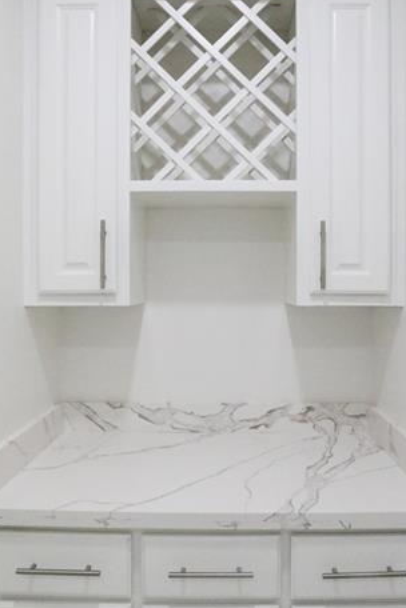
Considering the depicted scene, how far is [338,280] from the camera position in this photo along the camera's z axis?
1.58 m

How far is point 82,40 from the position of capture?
163 cm

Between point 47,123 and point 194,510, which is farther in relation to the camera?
point 47,123

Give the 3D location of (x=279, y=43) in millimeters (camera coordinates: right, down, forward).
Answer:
(219, -731, 1620)

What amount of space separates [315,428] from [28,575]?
100 centimetres

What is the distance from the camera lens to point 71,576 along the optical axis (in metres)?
1.25

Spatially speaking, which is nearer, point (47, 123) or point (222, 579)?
point (222, 579)

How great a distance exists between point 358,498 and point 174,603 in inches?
20.0

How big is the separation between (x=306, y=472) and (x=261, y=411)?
414 mm

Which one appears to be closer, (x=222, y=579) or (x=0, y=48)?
(x=222, y=579)

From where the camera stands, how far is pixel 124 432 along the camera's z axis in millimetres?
1875

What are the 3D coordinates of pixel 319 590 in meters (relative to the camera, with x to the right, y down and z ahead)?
(0.27, 0.67, 1.23)

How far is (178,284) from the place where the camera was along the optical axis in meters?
1.91

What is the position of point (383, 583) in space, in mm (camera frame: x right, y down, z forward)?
(423, 655, 1227)

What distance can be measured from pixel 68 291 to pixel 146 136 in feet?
1.62

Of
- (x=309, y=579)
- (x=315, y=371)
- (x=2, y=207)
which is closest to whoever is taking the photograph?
(x=309, y=579)

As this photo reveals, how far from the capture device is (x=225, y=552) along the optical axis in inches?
49.3

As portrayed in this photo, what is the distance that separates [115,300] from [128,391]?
432mm

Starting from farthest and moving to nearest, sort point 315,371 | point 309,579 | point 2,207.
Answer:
point 315,371, point 2,207, point 309,579

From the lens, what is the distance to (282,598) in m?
1.24

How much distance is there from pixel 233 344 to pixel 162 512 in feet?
2.53

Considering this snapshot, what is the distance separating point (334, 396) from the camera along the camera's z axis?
187 centimetres

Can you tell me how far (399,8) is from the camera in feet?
5.28
